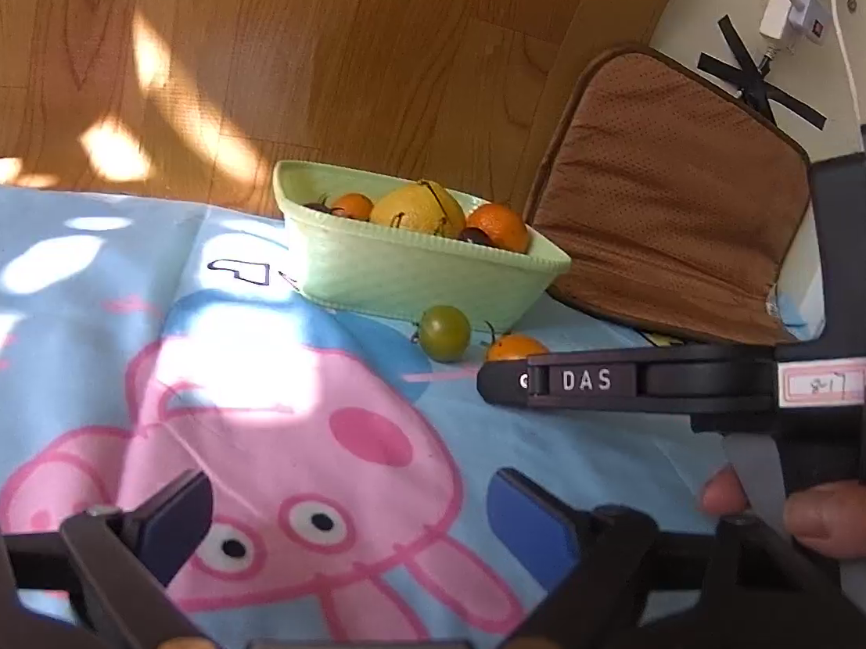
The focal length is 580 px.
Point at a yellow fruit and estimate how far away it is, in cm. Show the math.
Location: (421, 207)
Opposite edges: (382, 198), (463, 214)
Apparent size = sqrt((463 - 382)**2 + (214 - 198)**2) = 83 px
Real size ~ 5.6 cm
Depth = focal length * real size / apparent size = 580 * 5.6 / 83 = 39.1 cm
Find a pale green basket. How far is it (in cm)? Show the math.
Location: (343, 263)
Opposite edges: (286, 227), (556, 279)
Apparent size = sqrt((556 - 286)**2 + (279 - 227)**2) = 275 px
Real size ~ 15.5 cm
Depth = focal length * real size / apparent size = 580 * 15.5 / 275 = 32.7 cm
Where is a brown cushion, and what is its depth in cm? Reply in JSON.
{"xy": [673, 196], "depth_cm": 51.9}
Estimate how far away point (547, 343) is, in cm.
35.0
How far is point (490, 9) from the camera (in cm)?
41.7
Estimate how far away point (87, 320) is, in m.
0.245
